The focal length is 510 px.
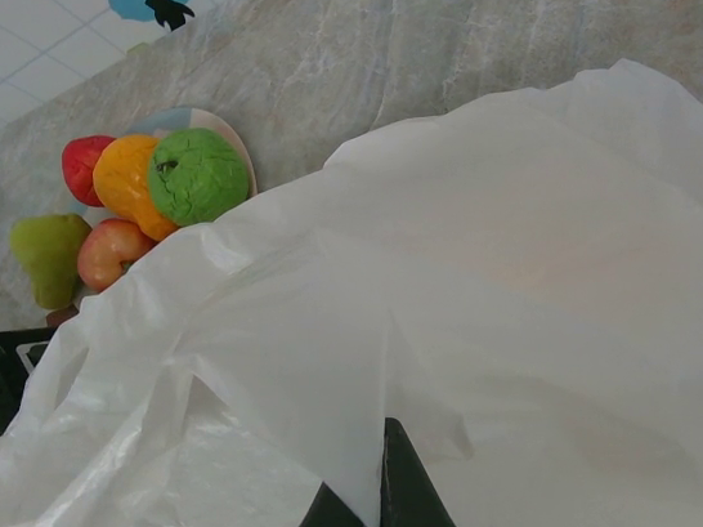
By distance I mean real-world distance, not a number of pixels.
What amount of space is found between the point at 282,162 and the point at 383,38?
0.120 m

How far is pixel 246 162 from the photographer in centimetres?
39.6

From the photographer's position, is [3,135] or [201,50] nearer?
[201,50]

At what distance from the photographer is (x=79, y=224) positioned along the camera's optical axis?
43.3 cm

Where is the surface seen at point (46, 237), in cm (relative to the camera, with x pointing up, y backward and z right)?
(2.1, -41.5, -24.9)

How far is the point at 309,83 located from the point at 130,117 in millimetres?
216

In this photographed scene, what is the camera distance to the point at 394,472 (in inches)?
2.80

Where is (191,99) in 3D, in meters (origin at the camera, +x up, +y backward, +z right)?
(0.150, -0.465, -0.147)

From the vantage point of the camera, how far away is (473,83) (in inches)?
12.84

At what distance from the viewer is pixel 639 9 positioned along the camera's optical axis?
28.4cm

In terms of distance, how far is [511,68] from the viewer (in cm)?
31.5

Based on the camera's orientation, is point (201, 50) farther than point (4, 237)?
No

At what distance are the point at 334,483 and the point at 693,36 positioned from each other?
1.030ft

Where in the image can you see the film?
(489,287)

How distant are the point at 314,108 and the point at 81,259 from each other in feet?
0.694

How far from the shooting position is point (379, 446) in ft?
0.261

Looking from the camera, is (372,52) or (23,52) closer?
(372,52)

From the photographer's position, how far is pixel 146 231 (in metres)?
0.393
